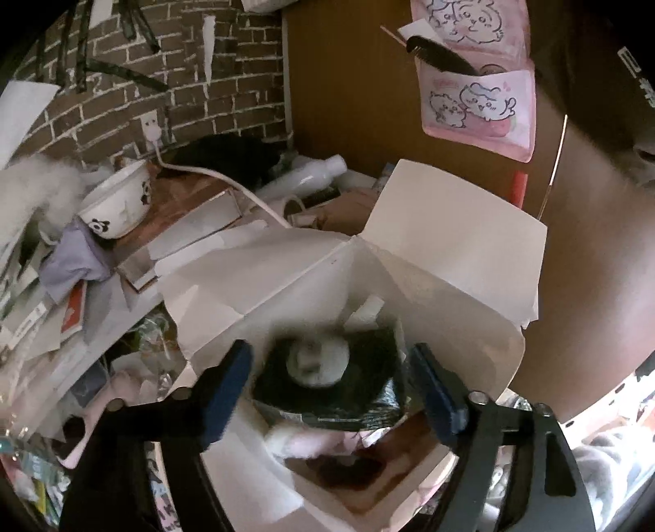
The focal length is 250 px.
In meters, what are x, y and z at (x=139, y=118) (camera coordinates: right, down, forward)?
(-0.391, -0.333, 0.331)

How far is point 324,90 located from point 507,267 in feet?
1.705

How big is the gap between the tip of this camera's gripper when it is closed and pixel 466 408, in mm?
81

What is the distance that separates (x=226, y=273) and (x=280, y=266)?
0.136ft

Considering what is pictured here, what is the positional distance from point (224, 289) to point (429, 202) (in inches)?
6.08

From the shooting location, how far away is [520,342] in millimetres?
124

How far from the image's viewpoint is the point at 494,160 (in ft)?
0.960

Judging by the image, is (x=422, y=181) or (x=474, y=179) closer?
(x=422, y=181)

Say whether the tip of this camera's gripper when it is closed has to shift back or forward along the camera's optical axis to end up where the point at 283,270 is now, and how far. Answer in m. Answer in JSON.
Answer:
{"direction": "forward", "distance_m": 0.040}

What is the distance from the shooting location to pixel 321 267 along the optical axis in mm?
178

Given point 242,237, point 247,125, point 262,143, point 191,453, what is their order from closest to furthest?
1. point 191,453
2. point 242,237
3. point 262,143
4. point 247,125

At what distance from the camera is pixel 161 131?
37.8 centimetres

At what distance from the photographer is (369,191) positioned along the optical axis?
0.334 metres

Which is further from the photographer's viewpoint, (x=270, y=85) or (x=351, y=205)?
(x=270, y=85)

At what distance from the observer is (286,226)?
26.9 centimetres

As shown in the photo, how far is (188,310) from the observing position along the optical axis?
0.154 m

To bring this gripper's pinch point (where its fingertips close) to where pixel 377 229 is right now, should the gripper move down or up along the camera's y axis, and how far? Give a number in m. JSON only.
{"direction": "up", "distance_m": 0.072}

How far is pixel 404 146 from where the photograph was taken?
39.6cm

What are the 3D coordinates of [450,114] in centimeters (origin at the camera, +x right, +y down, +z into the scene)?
(17.9, -24.1, 27.8)

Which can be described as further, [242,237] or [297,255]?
[242,237]

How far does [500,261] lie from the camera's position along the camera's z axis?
0.455 ft

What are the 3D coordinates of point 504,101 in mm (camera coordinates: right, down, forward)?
(223, -225, 198)

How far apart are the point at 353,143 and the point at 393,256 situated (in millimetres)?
398

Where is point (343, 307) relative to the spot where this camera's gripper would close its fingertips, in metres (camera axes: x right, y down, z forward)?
(0.014, -0.010, 0.091)

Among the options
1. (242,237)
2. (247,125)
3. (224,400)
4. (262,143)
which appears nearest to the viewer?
(224,400)

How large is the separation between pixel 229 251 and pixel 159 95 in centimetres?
46.2

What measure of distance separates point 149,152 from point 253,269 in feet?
1.540
